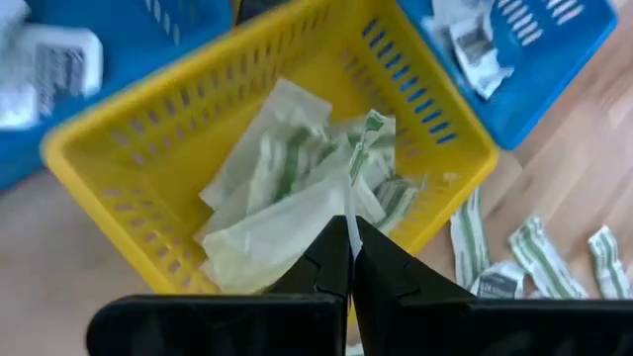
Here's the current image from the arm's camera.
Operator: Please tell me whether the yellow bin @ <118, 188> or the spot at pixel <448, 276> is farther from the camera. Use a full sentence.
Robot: Out of the yellow bin @ <118, 188> and the spot at pixel <448, 276>, the one further from the camera is the spot at pixel <448, 276>.
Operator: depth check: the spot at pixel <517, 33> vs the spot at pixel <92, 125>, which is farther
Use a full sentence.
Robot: From the camera's viewpoint, the farther of the spot at pixel <517, 33> and the spot at pixel <92, 125> is the spot at pixel <517, 33>.
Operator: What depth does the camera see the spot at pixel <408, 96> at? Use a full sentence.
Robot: Relative to the camera, the spot at pixel <408, 96> sits at a depth of 17.0 centimeters.
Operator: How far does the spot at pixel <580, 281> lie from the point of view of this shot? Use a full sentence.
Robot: In this image, the depth of the spot at pixel <580, 281> is roughly 24.8 centimeters.
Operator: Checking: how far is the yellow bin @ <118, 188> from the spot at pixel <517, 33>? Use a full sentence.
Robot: distance from the yellow bin @ <118, 188> to the spot at pixel <517, 33> is roughly 28.8 centimeters
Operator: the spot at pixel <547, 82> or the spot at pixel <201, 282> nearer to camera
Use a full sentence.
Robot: The nearer to the camera, of the spot at pixel <547, 82> and the spot at pixel <201, 282>, is the spot at pixel <201, 282>.
